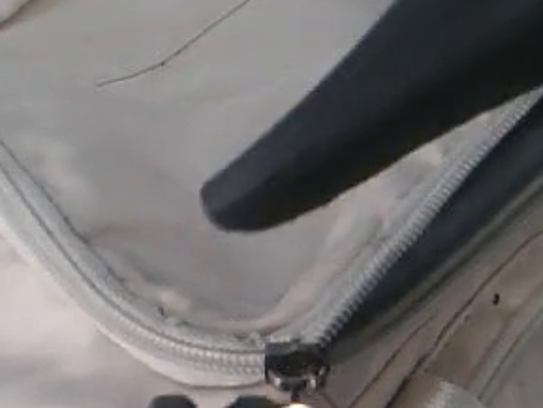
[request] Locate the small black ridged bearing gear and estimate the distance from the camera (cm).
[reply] I can't find the small black ridged bearing gear in this picture.
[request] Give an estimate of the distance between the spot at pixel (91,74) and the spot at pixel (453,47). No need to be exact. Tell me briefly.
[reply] Close to 32 centimeters.
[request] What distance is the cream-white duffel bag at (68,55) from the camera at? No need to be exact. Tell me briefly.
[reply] Somewhere near 41 centimeters.
